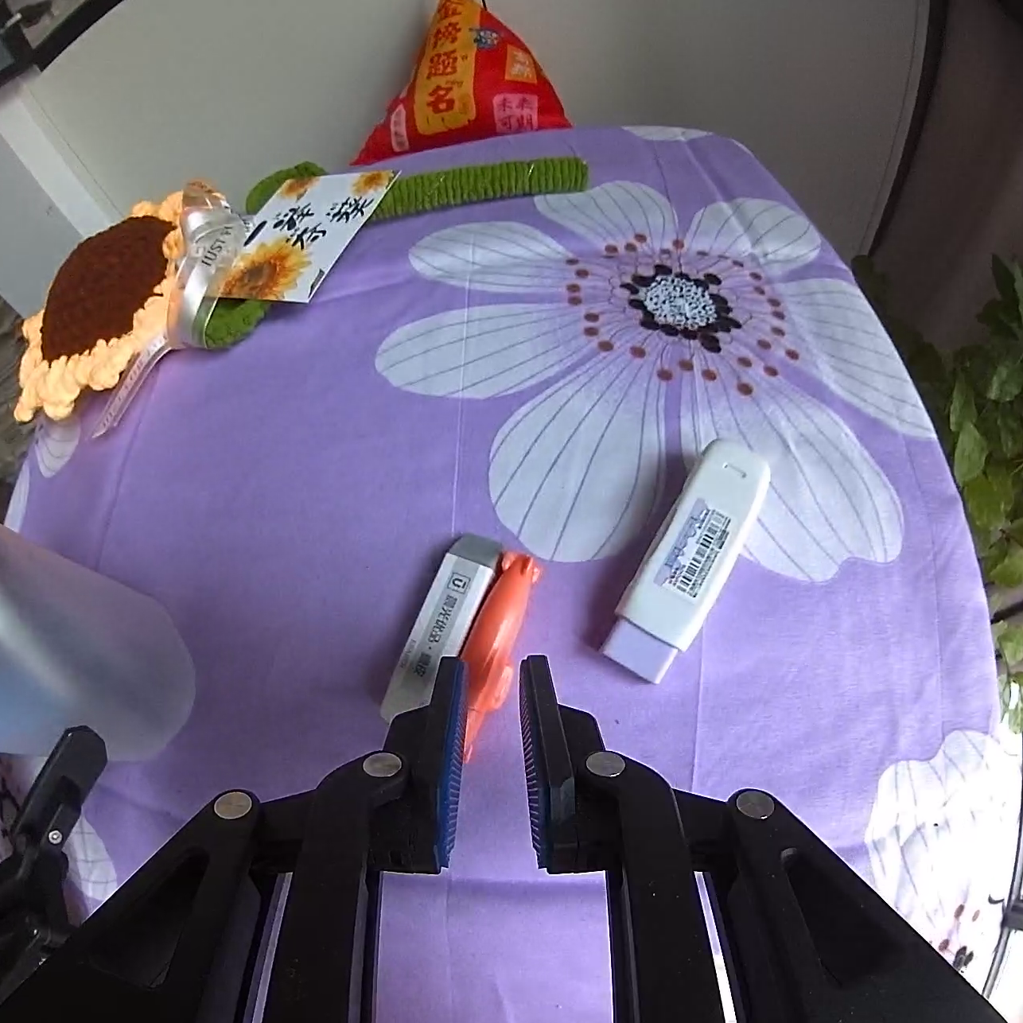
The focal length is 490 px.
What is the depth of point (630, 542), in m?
0.153
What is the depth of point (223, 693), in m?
0.158
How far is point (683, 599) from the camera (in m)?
0.129
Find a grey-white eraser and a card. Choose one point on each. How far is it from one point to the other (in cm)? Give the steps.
Grey-white eraser: pixel (445, 621), depth ≈ 14.4 cm
Card: pixel (301, 239), depth ≈ 21.2 cm
Gap across the image ≈ 20.6 cm
Depth gap = 21.2 − 14.4 = 6.8 cm
Total distance = √(gap across the image² + depth gap²) = √(20.6² + 6.8²) = 21.7 cm
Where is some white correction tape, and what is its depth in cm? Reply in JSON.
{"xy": [691, 558], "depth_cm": 13.2}
